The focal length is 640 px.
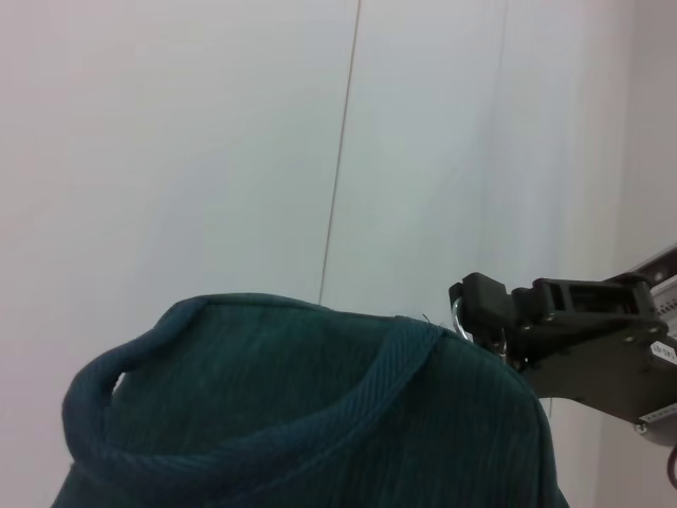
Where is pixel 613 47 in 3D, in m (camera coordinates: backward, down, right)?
(-1.478, -0.478, 0.638)

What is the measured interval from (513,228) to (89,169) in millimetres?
778

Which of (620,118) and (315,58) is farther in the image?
(620,118)

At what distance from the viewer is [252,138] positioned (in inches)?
23.99

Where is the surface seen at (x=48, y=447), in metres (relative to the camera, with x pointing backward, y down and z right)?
(-0.466, 0.136, -0.203)

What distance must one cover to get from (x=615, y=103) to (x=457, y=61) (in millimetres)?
770

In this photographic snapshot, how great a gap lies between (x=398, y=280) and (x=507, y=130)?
390 millimetres

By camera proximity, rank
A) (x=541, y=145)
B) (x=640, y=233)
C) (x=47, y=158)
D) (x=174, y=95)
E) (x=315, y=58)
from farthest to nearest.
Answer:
1. (x=640, y=233)
2. (x=541, y=145)
3. (x=315, y=58)
4. (x=174, y=95)
5. (x=47, y=158)

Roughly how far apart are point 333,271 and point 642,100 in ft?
3.985

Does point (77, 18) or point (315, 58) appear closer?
point (77, 18)

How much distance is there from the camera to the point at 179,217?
54.7 cm

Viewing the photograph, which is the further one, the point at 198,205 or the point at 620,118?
the point at 620,118

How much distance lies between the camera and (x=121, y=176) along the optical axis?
1.650 ft

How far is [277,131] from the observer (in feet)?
2.086

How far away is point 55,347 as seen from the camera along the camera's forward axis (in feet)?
1.533

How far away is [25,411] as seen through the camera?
453mm

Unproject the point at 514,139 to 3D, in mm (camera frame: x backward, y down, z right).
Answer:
(-1078, -197, 304)

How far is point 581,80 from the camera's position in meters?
1.320

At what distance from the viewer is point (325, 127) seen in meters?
0.693

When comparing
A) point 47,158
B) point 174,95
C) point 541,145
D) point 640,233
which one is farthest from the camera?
point 640,233

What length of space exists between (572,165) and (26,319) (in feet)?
3.689

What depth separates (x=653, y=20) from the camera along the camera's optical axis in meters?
1.605

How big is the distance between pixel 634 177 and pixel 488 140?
0.740 meters
